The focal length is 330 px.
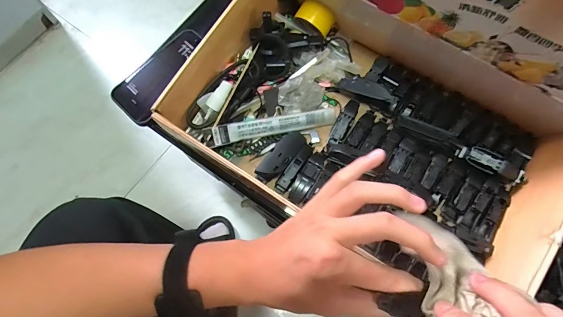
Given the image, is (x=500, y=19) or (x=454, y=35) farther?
(x=454, y=35)

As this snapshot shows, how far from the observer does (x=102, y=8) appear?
1129 mm

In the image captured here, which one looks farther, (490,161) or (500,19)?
(490,161)

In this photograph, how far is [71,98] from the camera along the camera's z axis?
39.60 inches

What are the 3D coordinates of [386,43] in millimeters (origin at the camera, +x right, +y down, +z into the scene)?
(157, -172, 493)

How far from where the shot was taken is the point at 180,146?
0.473 metres

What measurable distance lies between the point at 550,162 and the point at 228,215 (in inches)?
27.07

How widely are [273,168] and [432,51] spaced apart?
0.281 m

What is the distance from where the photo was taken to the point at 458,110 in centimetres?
44.5

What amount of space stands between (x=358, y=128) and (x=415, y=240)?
0.757 feet

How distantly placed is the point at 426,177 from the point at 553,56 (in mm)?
173

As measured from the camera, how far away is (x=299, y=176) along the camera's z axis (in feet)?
1.365

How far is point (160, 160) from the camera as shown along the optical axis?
921 mm

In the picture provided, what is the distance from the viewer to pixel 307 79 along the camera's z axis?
450mm

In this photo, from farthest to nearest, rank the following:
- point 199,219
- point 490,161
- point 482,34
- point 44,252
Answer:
point 199,219
point 490,161
point 482,34
point 44,252

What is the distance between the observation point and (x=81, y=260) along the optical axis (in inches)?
11.06

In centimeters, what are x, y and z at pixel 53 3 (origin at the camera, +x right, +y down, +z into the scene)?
(-79.4, -53.9, 115.0)

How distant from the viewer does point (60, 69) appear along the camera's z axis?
1.041 meters

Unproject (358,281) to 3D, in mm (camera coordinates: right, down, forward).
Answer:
(53, 84, 226)

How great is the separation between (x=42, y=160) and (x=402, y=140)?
1.074 meters

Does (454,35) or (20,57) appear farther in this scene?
(20,57)

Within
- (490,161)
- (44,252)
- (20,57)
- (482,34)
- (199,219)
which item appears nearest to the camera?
(44,252)

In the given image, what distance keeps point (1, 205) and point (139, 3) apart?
30.37 inches
